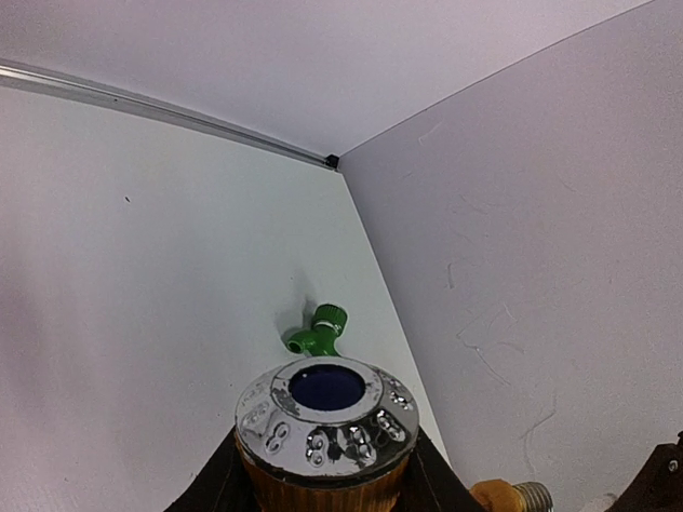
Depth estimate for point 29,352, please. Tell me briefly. Depth: 164 mm.
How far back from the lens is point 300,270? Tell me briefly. Estimated at 457 mm.
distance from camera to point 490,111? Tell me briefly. 597 mm or so.
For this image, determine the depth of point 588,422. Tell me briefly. Somewhere near 528 mm.
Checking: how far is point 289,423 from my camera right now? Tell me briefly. Estimated at 66 mm.
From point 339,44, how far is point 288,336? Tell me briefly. roughly 353 mm
